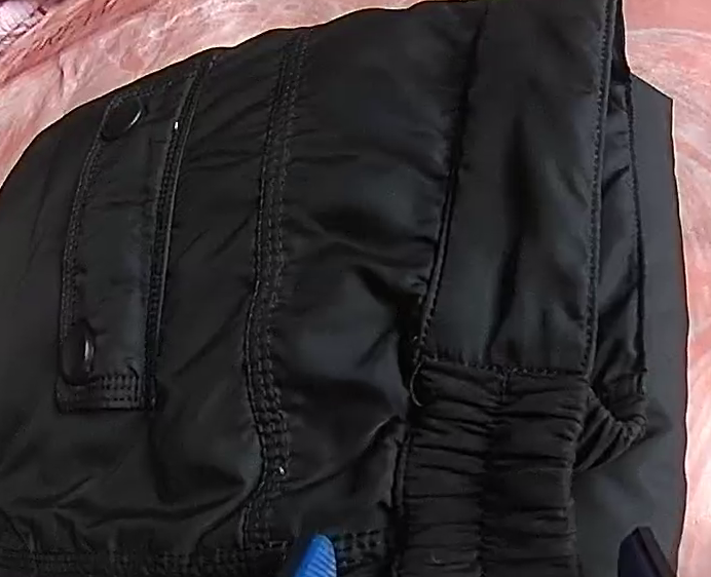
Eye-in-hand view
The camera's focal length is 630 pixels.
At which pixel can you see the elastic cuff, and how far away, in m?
column 495, row 495, 0.124m
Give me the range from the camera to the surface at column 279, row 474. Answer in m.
0.141m
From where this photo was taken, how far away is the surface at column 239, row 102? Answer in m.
0.185m
